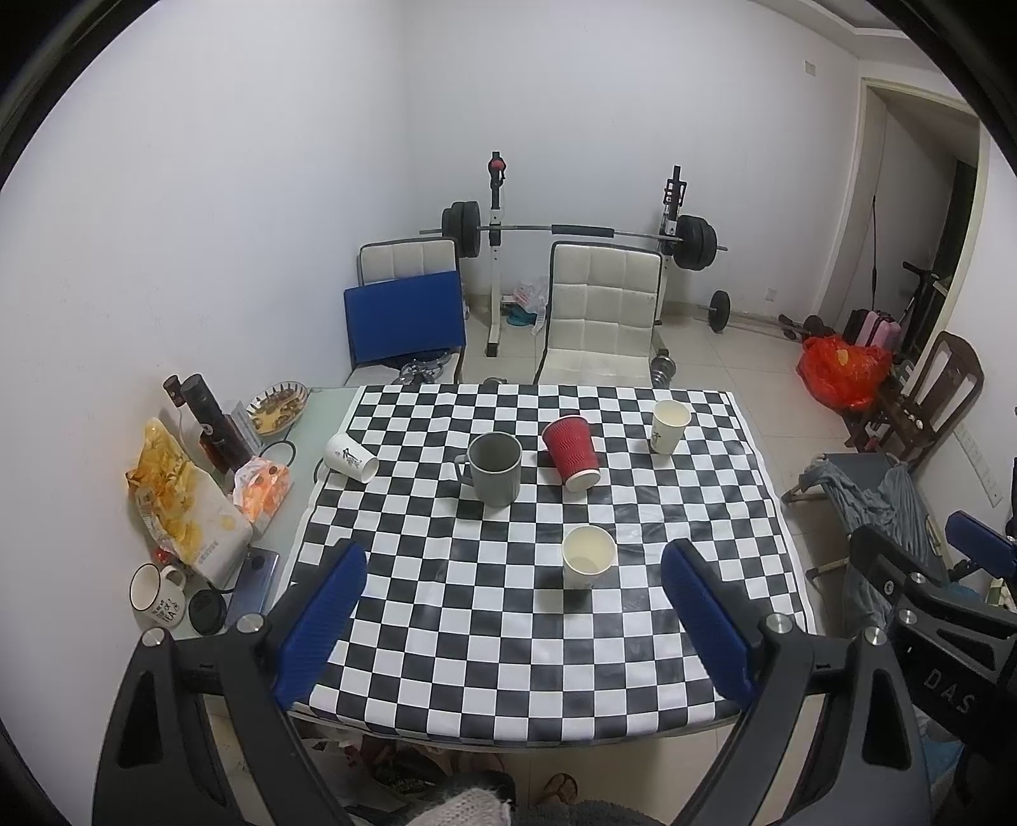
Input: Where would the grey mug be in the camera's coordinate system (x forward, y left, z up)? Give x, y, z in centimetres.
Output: (64.2, 2.9, -2.9)
